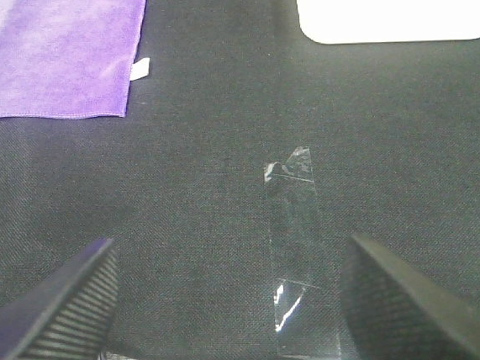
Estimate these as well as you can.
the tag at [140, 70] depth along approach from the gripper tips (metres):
0.35
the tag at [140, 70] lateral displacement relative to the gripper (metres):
left: 0.08
